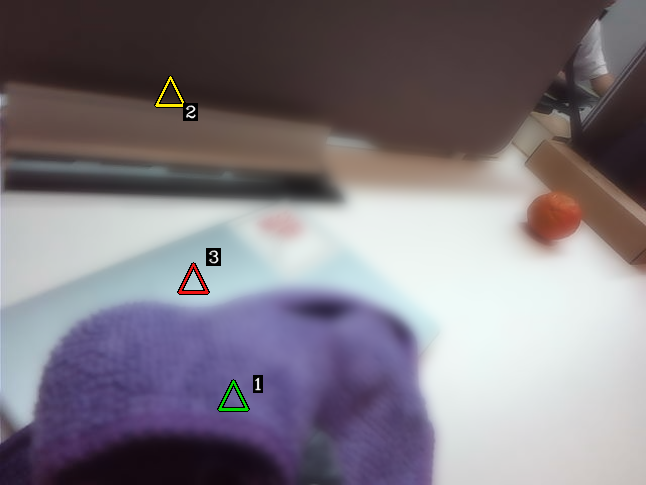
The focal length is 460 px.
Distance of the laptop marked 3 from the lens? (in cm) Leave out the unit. 39.1
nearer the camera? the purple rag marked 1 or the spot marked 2 purple rag marked 1
